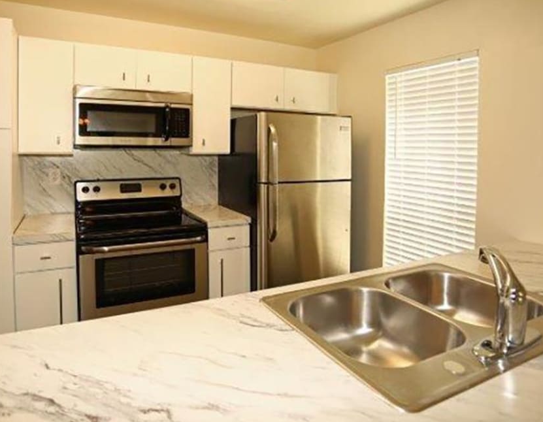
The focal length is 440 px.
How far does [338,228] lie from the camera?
319 centimetres

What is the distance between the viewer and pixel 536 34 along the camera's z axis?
2.29 metres

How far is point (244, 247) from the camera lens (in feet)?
9.82

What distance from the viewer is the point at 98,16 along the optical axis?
122 inches

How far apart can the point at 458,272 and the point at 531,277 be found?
277mm

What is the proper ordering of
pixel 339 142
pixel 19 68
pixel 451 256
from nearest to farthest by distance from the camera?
pixel 451 256, pixel 19 68, pixel 339 142

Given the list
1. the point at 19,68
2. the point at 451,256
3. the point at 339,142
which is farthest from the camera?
the point at 339,142

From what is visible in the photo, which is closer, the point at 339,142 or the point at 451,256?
the point at 451,256

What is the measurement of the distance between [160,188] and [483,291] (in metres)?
2.39

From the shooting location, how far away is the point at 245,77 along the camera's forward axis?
10.7ft

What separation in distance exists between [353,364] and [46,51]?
8.60 ft

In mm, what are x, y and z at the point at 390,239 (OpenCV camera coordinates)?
(895, 214, 3311)

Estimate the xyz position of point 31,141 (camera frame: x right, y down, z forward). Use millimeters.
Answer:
(-1462, -423, 2648)

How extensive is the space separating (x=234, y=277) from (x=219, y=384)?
6.94ft

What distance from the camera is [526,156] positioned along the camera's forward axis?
2.38 meters

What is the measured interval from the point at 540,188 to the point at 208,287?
2.00 metres

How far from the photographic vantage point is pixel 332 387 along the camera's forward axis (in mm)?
859

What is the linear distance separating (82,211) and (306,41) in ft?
7.43

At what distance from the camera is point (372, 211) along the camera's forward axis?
3.44 meters

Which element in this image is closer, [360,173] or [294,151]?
[294,151]

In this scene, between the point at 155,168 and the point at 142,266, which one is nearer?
the point at 142,266

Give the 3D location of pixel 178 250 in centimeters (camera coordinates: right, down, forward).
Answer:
(-59, 25, 274)

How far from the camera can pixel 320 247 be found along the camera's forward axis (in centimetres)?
311
